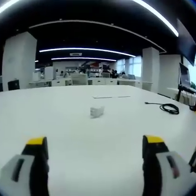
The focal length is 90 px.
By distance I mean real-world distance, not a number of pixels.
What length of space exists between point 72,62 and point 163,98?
5.67 meters

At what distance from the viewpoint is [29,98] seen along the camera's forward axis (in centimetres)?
50.0

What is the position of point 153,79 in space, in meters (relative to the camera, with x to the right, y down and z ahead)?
(2.820, -0.906, 3.619)

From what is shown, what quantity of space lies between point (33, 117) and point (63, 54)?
595.1cm

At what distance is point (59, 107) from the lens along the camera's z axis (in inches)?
15.84

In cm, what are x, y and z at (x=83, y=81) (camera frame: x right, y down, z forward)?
(-36.0, -41.2, 210.2)

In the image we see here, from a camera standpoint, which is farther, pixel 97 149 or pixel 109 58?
pixel 109 58

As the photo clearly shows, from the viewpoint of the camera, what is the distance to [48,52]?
436.3 centimetres

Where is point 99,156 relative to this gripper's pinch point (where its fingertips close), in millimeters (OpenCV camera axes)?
(13, 74, 30)

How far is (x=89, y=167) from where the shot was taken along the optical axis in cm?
12.4

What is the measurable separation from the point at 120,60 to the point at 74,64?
3383 millimetres

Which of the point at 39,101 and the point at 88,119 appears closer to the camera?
the point at 88,119

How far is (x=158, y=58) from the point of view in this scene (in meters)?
3.44

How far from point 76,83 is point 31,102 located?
1.75 m

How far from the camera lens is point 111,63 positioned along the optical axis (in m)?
5.88

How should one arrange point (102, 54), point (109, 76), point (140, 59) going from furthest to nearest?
point (102, 54)
point (140, 59)
point (109, 76)

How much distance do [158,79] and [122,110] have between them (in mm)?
4740

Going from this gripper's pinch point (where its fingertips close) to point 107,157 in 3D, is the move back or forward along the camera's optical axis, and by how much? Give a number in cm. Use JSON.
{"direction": "forward", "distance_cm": 2.6}

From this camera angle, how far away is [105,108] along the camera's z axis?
16.48 inches

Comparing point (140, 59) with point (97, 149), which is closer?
point (97, 149)

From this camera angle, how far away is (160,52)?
3.49 m

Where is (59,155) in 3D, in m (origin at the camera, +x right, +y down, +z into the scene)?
(-0.081, 0.125, 0.141)

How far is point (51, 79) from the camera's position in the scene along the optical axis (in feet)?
7.14

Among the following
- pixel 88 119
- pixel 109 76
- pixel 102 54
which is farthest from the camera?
pixel 102 54

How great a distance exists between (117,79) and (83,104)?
2715 mm

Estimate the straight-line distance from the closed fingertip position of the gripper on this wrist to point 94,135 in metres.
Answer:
0.11

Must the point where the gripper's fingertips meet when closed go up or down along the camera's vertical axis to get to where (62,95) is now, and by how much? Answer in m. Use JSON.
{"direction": "up", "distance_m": 0.071}
